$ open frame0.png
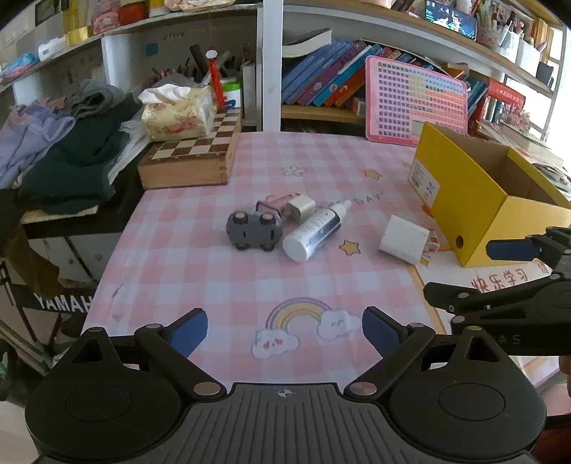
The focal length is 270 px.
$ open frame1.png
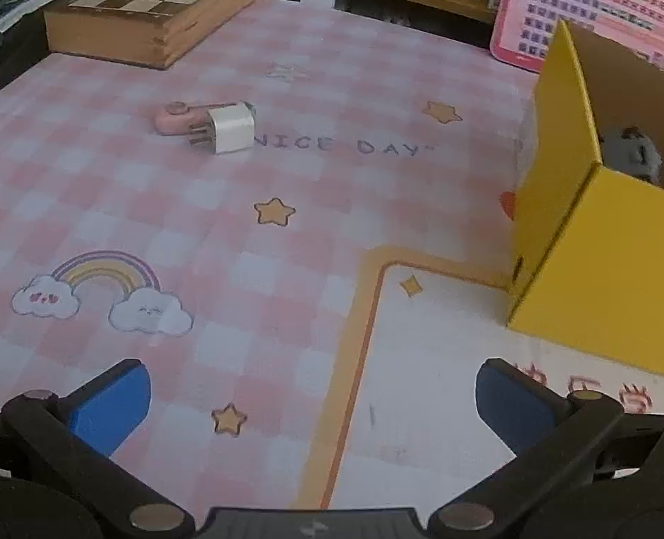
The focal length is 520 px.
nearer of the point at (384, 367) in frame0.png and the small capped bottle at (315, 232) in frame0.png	The point at (384, 367) in frame0.png
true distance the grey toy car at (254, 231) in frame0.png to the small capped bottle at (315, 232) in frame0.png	7 cm
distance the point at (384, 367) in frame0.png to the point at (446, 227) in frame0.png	34 cm
